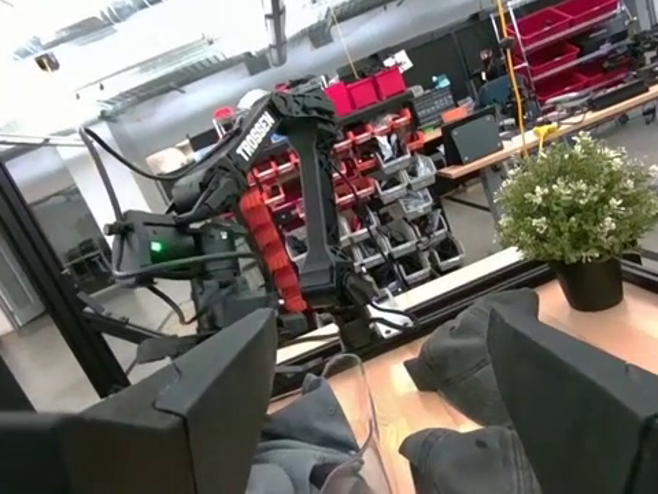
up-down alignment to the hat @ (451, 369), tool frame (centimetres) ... down 25
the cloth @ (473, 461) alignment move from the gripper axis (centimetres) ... right 10 / down 22
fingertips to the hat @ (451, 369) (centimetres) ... 43
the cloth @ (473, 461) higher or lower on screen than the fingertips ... lower
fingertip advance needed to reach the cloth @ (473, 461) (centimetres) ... 17
